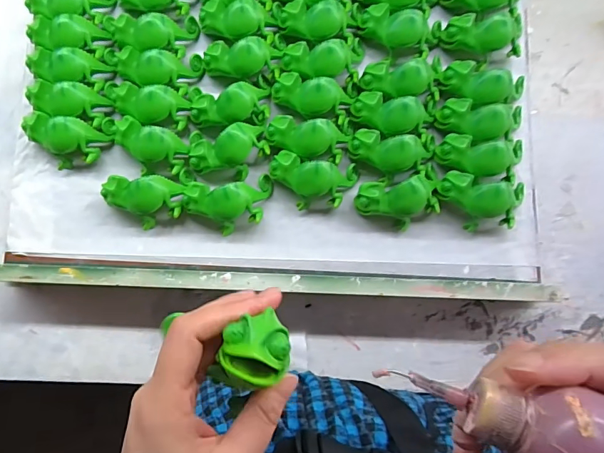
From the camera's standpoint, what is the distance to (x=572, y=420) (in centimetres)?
13.2

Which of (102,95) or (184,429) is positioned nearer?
(184,429)

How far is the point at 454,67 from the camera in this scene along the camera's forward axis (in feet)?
1.64

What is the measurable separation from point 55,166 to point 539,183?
0.56 metres

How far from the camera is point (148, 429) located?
0.592ft

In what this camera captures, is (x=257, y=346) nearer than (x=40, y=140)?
Yes

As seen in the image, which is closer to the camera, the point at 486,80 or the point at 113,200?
the point at 113,200

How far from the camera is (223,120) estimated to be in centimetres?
46.3

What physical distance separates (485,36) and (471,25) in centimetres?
2.0

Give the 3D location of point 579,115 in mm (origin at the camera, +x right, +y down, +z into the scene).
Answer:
(318, -128, 539)

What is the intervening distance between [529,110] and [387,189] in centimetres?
21.0

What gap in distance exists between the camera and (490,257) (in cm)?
50.1

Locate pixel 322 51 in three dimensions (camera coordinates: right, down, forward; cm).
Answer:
(2.0, -19.2, 47.5)

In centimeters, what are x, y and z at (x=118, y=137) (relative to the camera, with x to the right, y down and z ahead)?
(-20.4, -9.8, 44.7)

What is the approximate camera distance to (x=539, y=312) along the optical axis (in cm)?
51.5

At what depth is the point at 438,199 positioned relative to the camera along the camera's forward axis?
0.49 meters

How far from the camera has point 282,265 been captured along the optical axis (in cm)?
47.1

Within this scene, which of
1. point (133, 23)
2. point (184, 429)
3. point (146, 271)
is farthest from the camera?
point (133, 23)

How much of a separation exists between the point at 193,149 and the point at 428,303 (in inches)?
12.35

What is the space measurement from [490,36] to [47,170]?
523mm

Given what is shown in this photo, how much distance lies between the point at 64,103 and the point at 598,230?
615 mm

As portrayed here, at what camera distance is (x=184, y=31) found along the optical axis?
494 mm

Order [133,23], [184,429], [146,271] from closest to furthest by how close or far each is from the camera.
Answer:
[184,429] → [146,271] → [133,23]
